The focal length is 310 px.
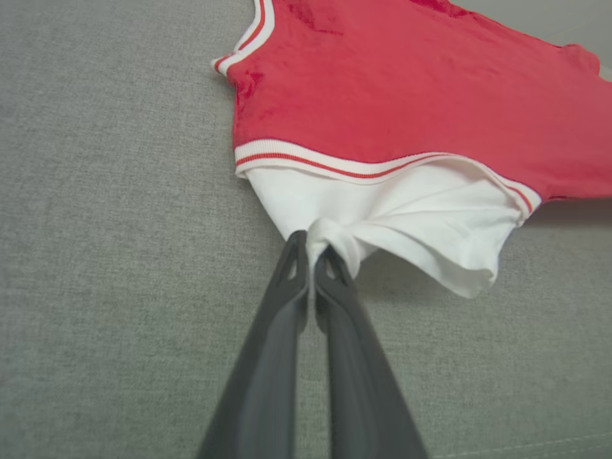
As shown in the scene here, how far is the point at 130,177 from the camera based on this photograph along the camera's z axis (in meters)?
0.146

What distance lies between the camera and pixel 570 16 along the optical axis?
0.629 metres

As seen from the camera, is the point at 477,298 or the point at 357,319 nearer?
the point at 357,319

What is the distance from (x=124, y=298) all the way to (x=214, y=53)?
0.537 feet

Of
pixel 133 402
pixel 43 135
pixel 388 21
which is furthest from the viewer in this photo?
pixel 388 21

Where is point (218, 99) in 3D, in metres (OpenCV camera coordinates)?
(-0.052, -0.077, 0.180)

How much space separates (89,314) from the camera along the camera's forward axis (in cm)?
12.1

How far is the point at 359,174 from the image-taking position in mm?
172

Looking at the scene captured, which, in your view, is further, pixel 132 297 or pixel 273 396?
pixel 132 297

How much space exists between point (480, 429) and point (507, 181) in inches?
5.16

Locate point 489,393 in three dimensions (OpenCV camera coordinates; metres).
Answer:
(0.087, 0.077, 0.148)

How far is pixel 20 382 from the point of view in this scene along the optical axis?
0.352ft

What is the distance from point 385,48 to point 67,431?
0.298 m

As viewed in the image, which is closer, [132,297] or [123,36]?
[132,297]

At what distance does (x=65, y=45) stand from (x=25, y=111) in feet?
0.194

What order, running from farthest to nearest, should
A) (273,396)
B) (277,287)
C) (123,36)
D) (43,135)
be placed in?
(123,36) → (43,135) → (277,287) → (273,396)

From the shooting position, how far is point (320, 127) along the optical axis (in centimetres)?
18.4

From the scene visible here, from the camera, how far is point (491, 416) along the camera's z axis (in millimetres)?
145

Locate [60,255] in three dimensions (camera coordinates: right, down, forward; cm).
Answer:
(-10.3, 1.1, 12.6)

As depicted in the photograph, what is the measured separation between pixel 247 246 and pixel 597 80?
427 mm

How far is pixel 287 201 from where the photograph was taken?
0.485 ft

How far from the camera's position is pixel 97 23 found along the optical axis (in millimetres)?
192

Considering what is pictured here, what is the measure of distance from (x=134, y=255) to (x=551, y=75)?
15.81 inches
